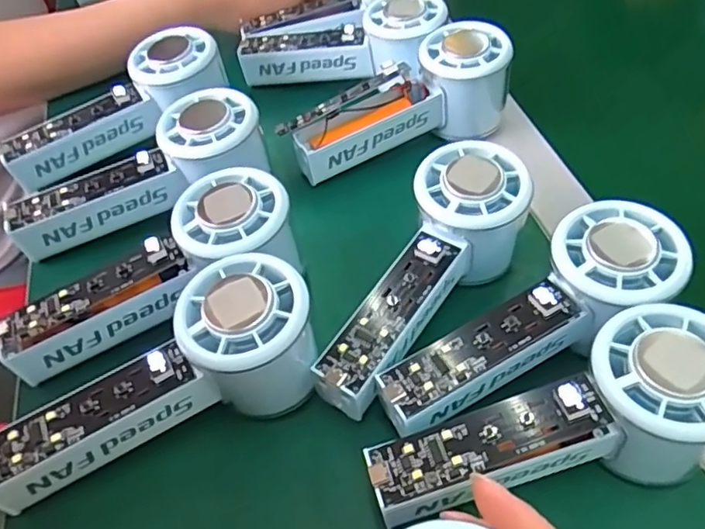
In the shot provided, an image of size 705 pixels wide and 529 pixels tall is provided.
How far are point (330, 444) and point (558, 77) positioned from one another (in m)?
1.82

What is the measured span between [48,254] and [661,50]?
5.889 ft

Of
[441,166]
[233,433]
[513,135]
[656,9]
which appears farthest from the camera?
[656,9]

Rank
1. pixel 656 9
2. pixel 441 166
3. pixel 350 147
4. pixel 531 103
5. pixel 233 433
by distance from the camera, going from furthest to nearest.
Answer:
1. pixel 531 103
2. pixel 656 9
3. pixel 350 147
4. pixel 441 166
5. pixel 233 433

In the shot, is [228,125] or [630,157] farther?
[630,157]

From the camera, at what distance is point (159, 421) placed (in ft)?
0.84

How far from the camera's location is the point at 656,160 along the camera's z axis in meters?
1.88

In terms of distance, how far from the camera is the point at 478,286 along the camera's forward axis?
1.076 ft

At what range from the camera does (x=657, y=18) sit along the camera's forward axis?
1625 mm

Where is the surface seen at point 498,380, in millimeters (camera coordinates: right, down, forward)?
(65, 52, 266)

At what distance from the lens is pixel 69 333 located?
0.914 feet

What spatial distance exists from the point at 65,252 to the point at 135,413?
0.487 feet

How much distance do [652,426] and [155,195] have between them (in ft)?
0.91

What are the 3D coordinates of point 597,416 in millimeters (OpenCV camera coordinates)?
(92, 57, 223)

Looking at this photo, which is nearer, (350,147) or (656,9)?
(350,147)

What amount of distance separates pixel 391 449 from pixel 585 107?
187.8cm

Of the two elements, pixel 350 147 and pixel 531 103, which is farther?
pixel 531 103

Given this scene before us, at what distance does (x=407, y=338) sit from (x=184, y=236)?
117 mm

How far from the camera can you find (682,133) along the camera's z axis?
180.8 centimetres

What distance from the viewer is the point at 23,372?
0.28 m

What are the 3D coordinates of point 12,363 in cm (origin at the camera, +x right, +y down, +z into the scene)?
(-15.7, 4.6, 27.5)

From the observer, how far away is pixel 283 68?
0.44 m

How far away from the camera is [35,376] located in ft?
0.94
